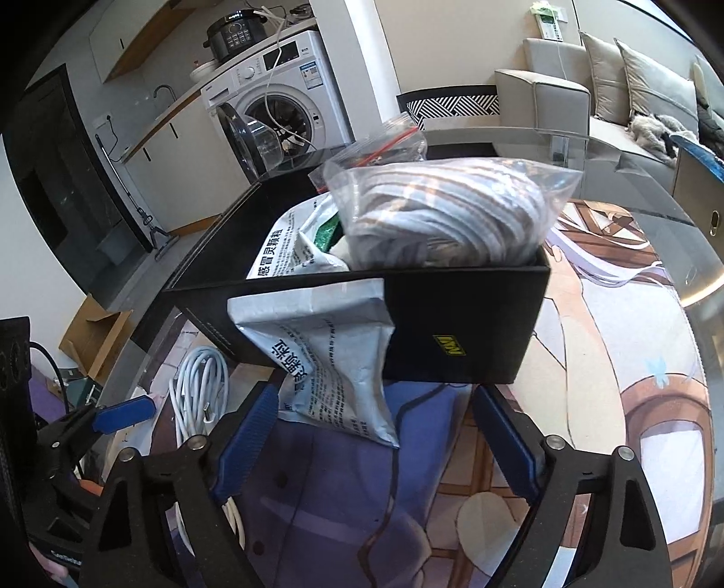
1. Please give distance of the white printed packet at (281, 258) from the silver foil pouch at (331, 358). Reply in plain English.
About 7.3 cm, straight-line.
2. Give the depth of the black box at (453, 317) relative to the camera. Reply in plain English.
That's 8.9 cm.
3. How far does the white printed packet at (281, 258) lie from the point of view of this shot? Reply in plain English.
It's 14.7 cm away.
